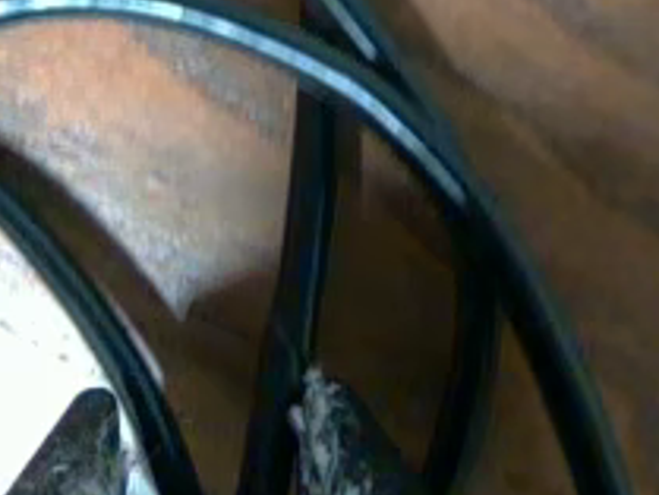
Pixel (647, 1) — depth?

About 10.5 cm

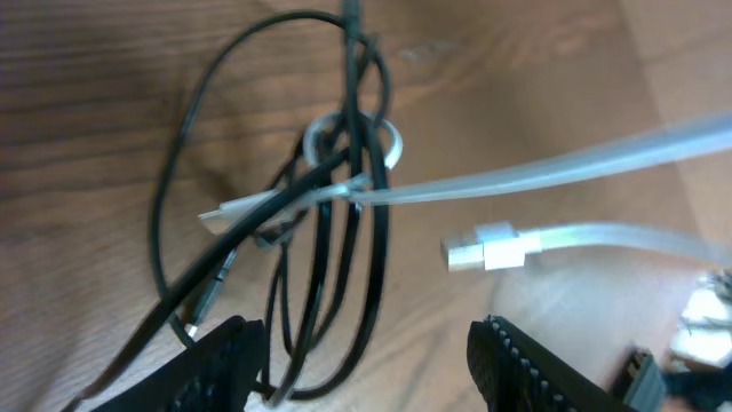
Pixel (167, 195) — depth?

About 21.4 cm

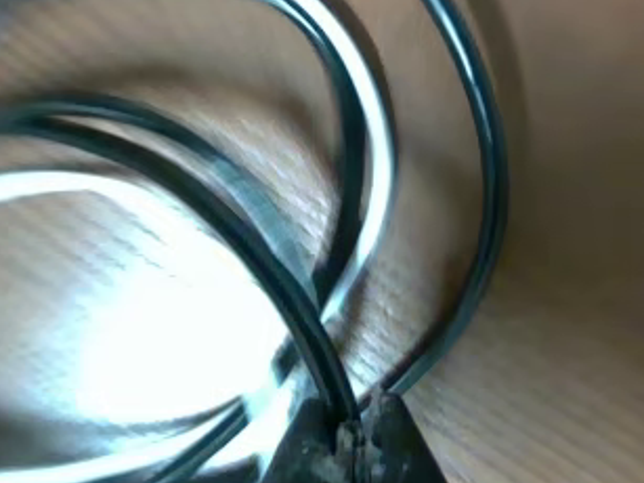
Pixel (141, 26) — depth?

About 13.5 cm

